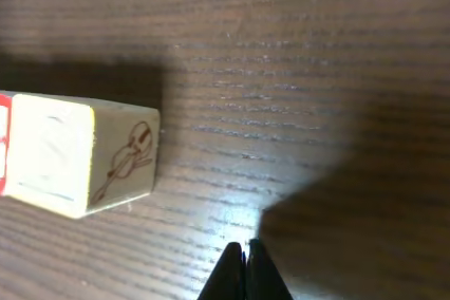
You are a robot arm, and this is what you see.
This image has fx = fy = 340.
For the next grasp on the pale yellow block at (62, 162), shift left or shift right?
(a) left
(b) right
-> (a) left
Looking down the gripper's axis, how far ahead of the tips is the pale yellow block at (62, 162)?
-> 0.8 centimeters.
